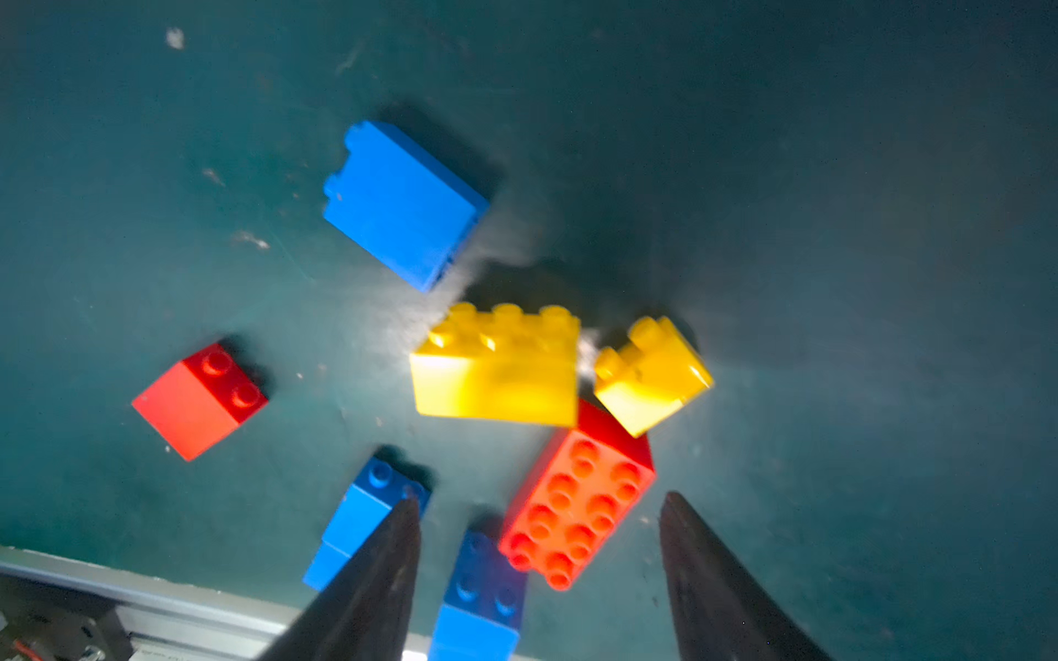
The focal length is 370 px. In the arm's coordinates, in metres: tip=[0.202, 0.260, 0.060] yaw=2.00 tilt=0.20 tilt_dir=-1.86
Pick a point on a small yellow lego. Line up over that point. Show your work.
Small yellow lego: pixel (494, 366)
Spot straight below the gripper: (546, 400)
Offset right in the image: about -0.013 m
Offset up in the image: about 0.029 m
Image right, in the arm's axes = (cos(yaw), sin(yaw)) = (cos(2.00), sin(2.00)) = (-0.416, 0.909)
Image up, in the arm's axes = (-sin(yaw), cos(yaw)) = (-0.909, -0.416)
Move = offset right * image right + offset up * image up = -0.013 * (-0.416, 0.909) + 0.029 * (-0.909, -0.416) = (-0.021, -0.024) m
Target = tip + move = (0.202, 0.260) + (-0.021, -0.024) = (0.181, 0.236) m
Distance to move = sqrt((-0.021)^2 + (-0.024)^2) = 0.032 m
Lined up already (within 0.02 m)? 0.032 >= 0.02, so no
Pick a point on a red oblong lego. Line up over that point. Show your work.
Red oblong lego: pixel (204, 397)
Spot straight below the gripper: (546, 400)
Offset right in the image: about -0.136 m
Offset up in the image: about -0.002 m
Image right, in the arm's axes = (cos(yaw), sin(yaw)) = (cos(2.00), sin(2.00)) = (-0.416, 0.909)
Image up, in the arm's axes = (-sin(yaw), cos(yaw)) = (-0.909, -0.416)
Move = offset right * image right + offset up * image up = -0.136 * (-0.416, 0.909) + (-0.002) * (-0.909, -0.416) = (0.058, -0.123) m
Target = tip + move = (0.202, 0.260) + (0.058, -0.123) = (0.260, 0.137) m
Distance to move = sqrt(0.058^2 + (-0.123)^2) = 0.136 m
Lined up already (within 0.02 m)? 0.136 >= 0.02, so no
